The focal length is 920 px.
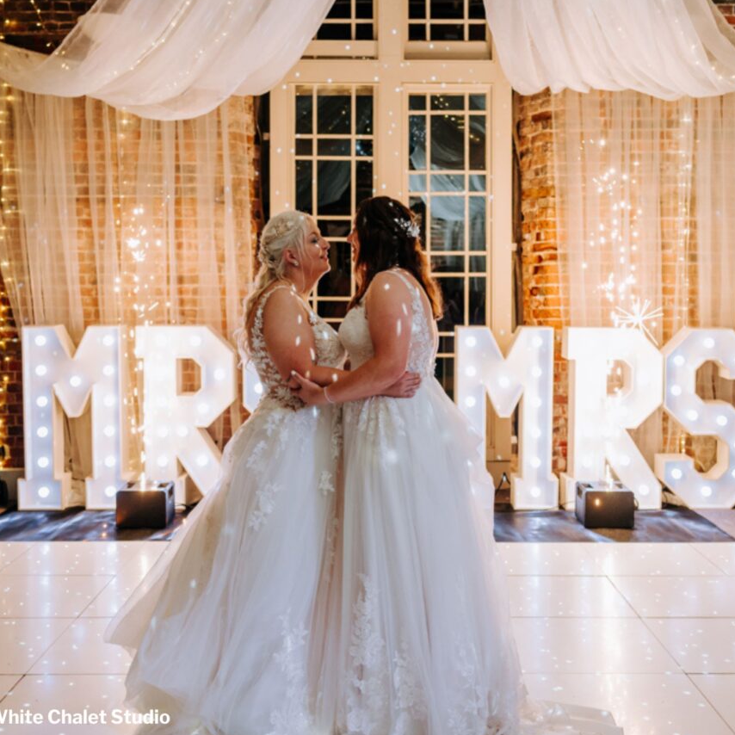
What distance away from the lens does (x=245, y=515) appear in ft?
8.70

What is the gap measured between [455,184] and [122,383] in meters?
2.40

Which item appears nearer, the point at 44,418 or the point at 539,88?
the point at 539,88

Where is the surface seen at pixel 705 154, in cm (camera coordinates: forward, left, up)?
(553, -202, 128)

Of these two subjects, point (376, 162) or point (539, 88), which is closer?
point (539, 88)

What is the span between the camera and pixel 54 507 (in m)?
5.25

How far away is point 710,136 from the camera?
18.1 ft

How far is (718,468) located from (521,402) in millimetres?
1204

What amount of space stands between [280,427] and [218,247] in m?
3.00

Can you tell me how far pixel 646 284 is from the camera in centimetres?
553

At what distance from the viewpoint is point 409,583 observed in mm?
2530

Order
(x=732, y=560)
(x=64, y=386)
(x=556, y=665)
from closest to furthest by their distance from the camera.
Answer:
(x=556, y=665), (x=732, y=560), (x=64, y=386)

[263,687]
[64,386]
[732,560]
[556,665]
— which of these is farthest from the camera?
[64,386]

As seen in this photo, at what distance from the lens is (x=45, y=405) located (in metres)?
5.18

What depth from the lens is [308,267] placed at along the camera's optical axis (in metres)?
2.82

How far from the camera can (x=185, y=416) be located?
5.19 m

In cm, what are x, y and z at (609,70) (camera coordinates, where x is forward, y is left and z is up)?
(435, -114, 140)

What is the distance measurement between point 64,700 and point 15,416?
3263 mm

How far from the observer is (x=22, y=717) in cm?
270

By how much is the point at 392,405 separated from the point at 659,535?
8.66 feet

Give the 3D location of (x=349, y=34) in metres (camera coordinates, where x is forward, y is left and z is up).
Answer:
(5.80, 0.11, 2.10)

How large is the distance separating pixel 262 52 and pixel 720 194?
306cm

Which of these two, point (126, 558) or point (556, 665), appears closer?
point (556, 665)
